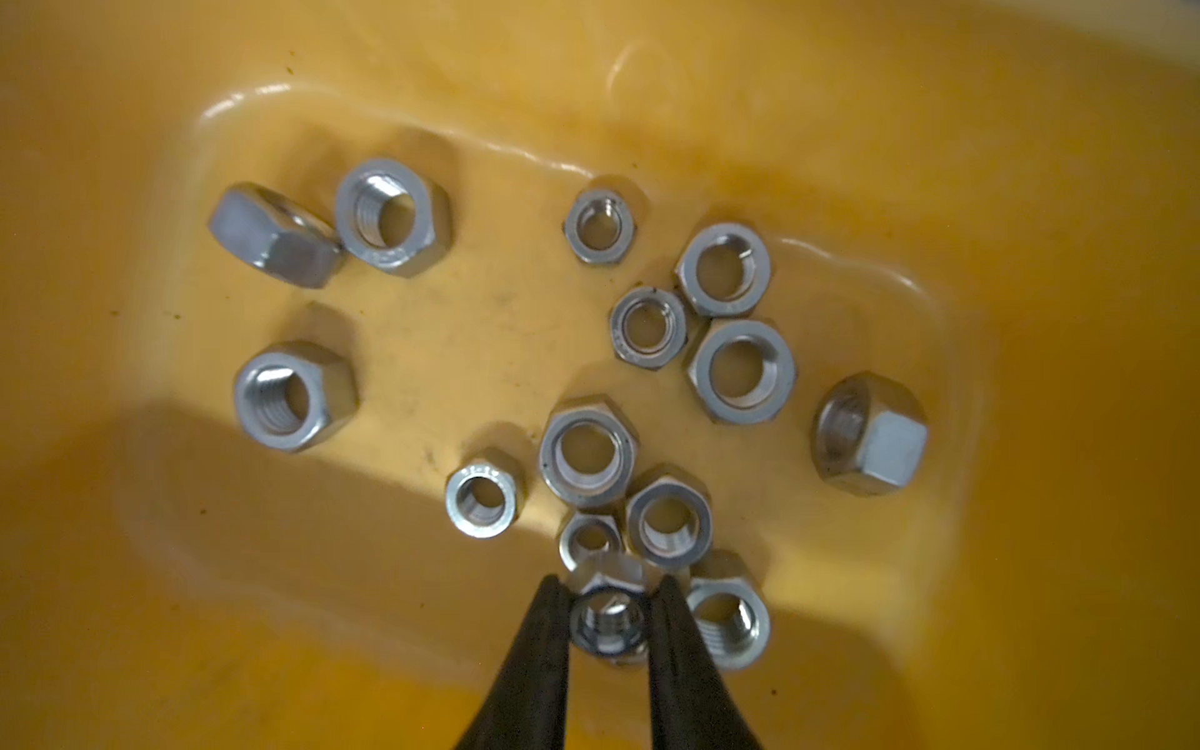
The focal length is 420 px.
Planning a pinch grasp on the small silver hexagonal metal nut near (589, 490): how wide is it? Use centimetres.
2.3 cm wide.
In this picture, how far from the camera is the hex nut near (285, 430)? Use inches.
Maybe 4.3 in.
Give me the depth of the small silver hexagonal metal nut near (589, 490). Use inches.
Roughly 4.2 in from the viewpoint.
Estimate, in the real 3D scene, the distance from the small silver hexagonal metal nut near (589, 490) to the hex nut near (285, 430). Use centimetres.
I'd say 8.0 cm.
